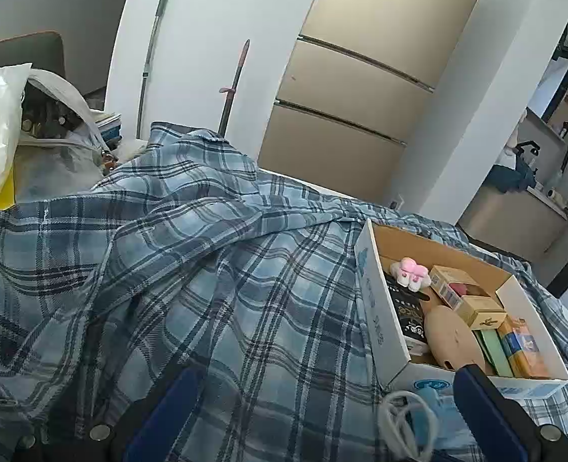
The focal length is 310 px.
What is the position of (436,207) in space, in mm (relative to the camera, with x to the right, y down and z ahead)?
(717, -131, 1343)

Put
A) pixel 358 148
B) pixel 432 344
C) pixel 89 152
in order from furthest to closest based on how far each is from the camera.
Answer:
1. pixel 358 148
2. pixel 89 152
3. pixel 432 344

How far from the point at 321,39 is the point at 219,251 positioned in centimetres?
93.9

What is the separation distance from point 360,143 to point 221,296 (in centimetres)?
102.0

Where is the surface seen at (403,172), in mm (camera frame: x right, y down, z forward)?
(638, -335, 1581)

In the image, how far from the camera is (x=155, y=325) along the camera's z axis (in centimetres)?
17.7

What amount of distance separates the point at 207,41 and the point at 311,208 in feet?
4.50

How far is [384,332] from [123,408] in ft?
0.60

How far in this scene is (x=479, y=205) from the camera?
1.36m

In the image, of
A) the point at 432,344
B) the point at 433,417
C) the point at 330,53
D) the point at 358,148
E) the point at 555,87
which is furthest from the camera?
the point at 555,87

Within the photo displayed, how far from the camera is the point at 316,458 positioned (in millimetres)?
143

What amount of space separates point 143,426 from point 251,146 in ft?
4.78

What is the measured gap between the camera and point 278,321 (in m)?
0.22

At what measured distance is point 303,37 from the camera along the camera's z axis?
89.3 centimetres

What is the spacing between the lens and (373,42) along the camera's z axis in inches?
34.84

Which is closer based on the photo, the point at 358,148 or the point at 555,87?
the point at 358,148

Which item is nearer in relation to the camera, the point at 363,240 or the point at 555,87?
the point at 363,240

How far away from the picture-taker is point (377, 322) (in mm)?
225

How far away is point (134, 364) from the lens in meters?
0.15

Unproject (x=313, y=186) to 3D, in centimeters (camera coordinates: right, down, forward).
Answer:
(4.3, -6.6, 45.7)

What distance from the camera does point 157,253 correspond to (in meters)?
0.22

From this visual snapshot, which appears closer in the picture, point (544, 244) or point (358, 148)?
point (358, 148)

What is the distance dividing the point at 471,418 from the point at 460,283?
261 millimetres
